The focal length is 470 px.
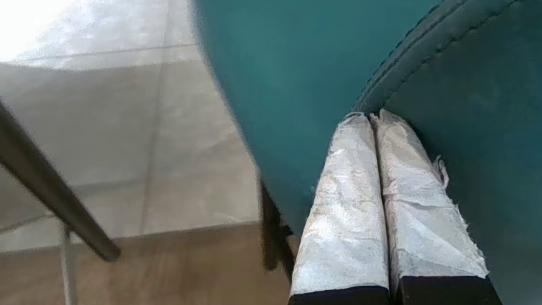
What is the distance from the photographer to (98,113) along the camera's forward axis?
1.167 meters

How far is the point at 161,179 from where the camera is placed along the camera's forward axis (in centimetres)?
102.8

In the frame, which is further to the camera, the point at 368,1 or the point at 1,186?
the point at 1,186

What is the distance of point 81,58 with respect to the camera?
130.9cm

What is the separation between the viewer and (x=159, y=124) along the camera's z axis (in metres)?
1.132

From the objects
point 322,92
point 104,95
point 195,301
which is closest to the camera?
point 322,92

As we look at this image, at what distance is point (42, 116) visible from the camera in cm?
117.7

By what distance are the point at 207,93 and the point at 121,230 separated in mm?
401

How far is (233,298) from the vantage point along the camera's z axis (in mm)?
847

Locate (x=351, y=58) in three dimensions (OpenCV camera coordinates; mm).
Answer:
(54, -62, 302)

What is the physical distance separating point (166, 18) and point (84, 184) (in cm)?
58.6

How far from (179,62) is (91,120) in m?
0.269

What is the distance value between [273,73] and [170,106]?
892mm

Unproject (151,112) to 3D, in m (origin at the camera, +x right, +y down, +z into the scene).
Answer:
(-0.281, -0.096, 1.158)

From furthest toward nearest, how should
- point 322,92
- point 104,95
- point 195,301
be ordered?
point 104,95, point 195,301, point 322,92

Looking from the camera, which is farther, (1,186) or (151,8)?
(151,8)

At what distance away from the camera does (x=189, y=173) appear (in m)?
1.033

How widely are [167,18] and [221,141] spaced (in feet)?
1.674

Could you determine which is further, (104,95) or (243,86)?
(104,95)

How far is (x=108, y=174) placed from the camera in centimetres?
104.8

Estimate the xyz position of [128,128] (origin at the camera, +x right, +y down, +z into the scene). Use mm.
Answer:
(-325, -57, 1133)

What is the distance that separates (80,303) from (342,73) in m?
0.762

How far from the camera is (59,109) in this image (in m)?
1.187
